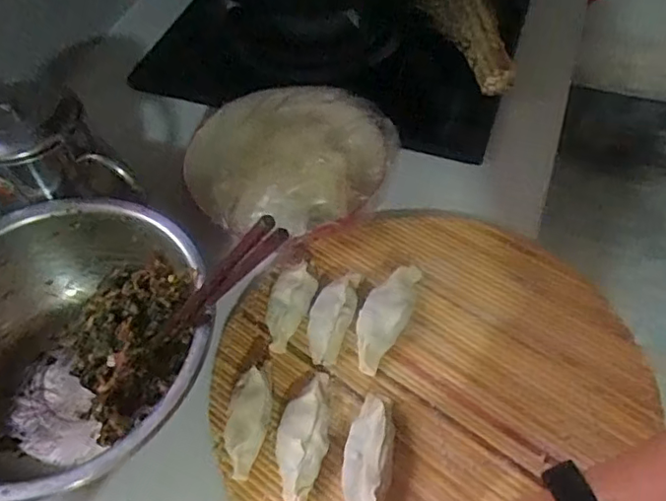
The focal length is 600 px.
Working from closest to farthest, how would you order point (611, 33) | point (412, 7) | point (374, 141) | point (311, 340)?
point (311, 340) < point (374, 141) < point (412, 7) < point (611, 33)

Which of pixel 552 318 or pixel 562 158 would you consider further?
pixel 562 158

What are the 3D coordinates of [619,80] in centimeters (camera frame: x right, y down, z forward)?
(65.3, -38.7, 137.3)

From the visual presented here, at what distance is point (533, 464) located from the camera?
1.451 ft

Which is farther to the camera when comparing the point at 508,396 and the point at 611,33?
the point at 611,33

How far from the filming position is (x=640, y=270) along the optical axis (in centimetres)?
144.4

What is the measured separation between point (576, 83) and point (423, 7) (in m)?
0.82

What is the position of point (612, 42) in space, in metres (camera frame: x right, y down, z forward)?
(0.603, -0.448, 1.300)

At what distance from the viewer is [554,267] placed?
1.754 feet

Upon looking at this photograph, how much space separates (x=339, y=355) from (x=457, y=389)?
99 millimetres

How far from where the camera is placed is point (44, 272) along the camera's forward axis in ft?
1.73

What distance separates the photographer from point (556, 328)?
0.50 m

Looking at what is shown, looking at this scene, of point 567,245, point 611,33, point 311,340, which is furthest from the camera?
point 567,245

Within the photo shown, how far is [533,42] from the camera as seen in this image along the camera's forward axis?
1315 mm

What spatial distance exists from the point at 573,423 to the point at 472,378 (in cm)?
8.1

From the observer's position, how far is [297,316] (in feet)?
1.65

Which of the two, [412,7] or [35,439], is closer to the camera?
[35,439]

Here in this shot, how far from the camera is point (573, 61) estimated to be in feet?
4.39

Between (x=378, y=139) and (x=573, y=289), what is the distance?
22.4 cm

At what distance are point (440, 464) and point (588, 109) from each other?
1228mm

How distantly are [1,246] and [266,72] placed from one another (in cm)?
36.2

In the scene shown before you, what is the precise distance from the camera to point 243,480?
435mm

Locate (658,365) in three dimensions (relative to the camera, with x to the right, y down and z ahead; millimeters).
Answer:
(705, 249, 1304)
